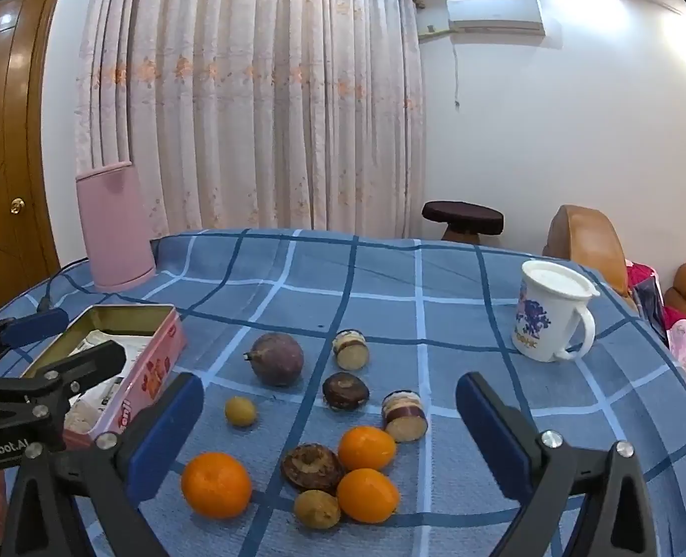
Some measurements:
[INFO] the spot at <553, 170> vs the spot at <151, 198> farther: the spot at <553, 170>
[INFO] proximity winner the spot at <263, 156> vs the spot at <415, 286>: the spot at <415, 286>
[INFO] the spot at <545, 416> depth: 0.219 m
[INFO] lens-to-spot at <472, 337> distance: 0.345 m
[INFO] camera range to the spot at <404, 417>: 0.203 m
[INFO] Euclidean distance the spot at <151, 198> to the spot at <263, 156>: 0.585 m
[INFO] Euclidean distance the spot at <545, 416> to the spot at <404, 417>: 0.151 m
